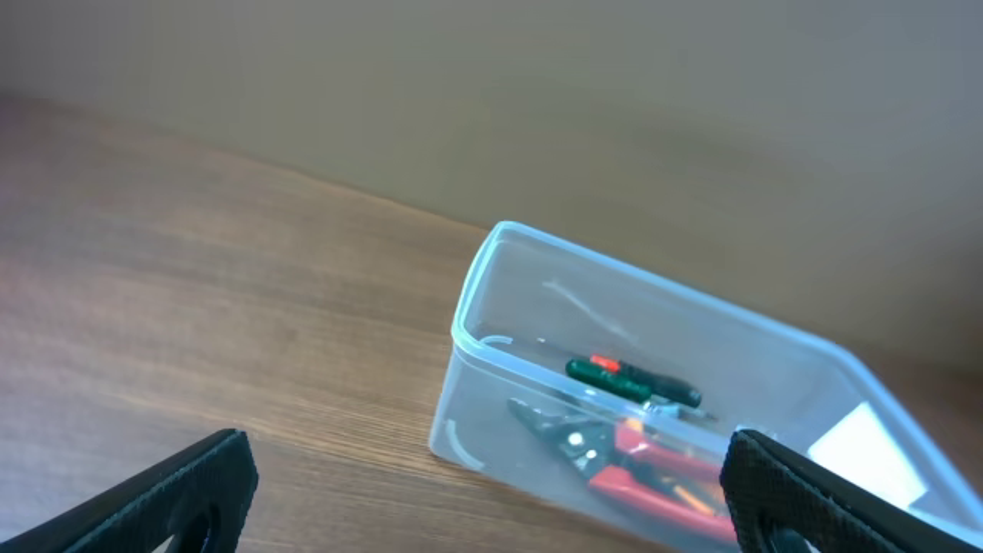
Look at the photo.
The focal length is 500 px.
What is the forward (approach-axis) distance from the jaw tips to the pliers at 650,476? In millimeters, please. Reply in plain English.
The pliers at 650,476 lies ahead of the gripper tips, along the gripper axis, by 140 millimeters.
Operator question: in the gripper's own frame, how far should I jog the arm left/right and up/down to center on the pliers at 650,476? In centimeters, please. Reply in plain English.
Aligning the claw with the pliers at 650,476 in the gripper's own frame takes 9.3 centimeters right and 16.1 centimeters down.
